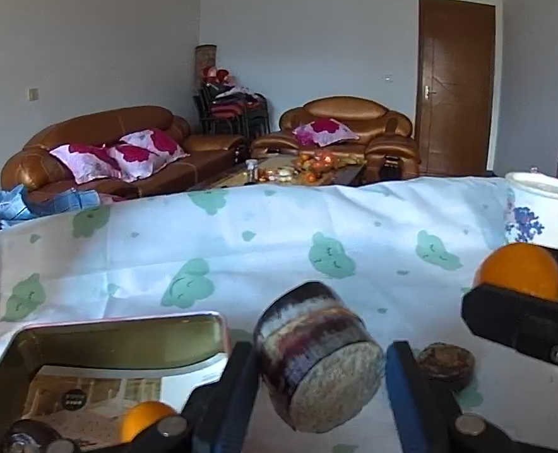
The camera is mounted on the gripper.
[request] Point 540,349 vs point 56,91: is the first one farther from the camera? Return a boolean.
[reply] False
[request] Point 540,349 is how far from point 56,91? No need to be exact.
[reply] They're about 11 feet apart.
[request] Next, the distance between point 18,388 and point 485,79. No need to be exact.
[reply] The distance is about 15 feet.
[request] Depth check: is point 485,79 in front of point 534,195 from the camera's point of view? Return a boolean.
[reply] False
[request] Can you tell if point 413,38 is more than 28 feet away from the camera? Return a boolean.
[reply] False
